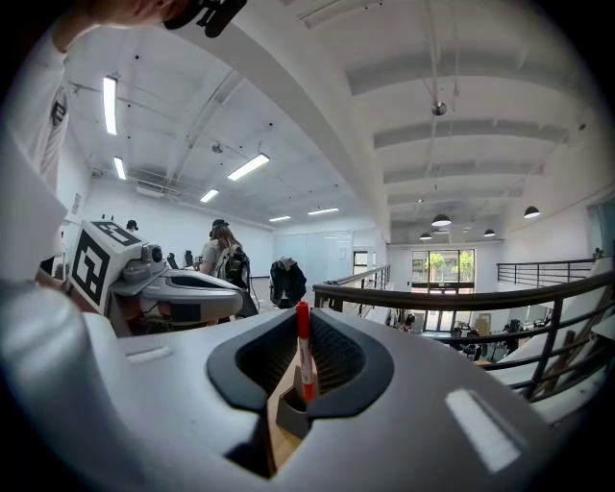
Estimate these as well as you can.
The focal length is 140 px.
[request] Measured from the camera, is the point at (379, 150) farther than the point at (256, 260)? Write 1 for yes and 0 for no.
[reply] 0
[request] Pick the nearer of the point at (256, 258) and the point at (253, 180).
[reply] the point at (253, 180)
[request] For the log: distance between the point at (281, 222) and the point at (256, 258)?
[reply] 1.89 meters
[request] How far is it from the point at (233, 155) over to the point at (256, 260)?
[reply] 4.03 meters
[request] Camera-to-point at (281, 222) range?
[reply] 6.36 meters
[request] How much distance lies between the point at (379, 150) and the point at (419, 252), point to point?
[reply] 4.31 meters
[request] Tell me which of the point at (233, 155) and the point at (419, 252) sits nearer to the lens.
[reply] the point at (233, 155)
